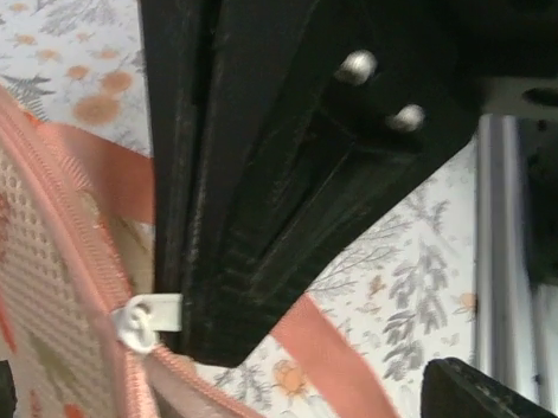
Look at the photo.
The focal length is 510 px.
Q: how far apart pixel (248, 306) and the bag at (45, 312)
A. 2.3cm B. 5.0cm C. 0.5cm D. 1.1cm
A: B.
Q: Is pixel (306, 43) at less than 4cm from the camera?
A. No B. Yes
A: A.
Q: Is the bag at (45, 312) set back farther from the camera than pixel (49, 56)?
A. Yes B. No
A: B.
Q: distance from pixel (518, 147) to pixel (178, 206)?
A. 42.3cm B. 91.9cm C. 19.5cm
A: A.
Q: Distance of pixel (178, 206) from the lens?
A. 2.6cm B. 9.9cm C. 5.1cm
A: B.
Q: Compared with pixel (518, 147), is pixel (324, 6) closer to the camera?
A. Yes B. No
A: A.
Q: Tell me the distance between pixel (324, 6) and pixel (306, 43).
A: 0.6cm.
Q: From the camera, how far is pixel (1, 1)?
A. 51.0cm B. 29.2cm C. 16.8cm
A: A.
